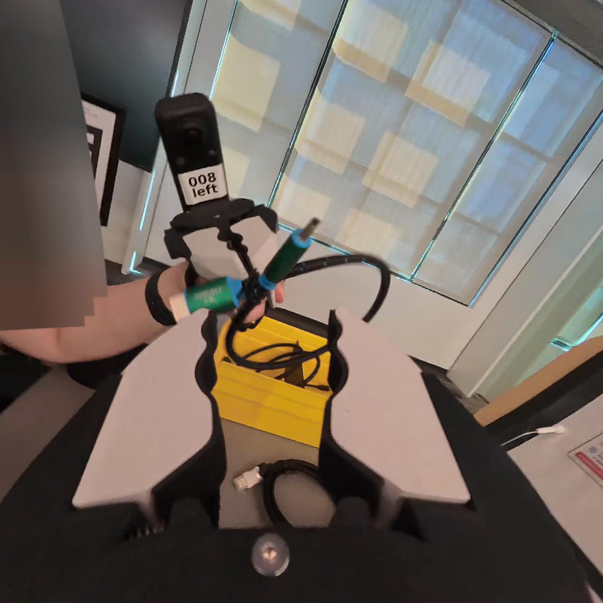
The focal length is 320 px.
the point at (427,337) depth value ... 3.48 m
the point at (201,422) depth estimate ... 0.07 m
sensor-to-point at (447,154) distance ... 2.96 m
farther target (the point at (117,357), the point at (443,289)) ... the point at (443,289)
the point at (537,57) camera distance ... 2.81 m
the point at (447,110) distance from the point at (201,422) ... 3.39 m
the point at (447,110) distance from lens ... 2.85 m
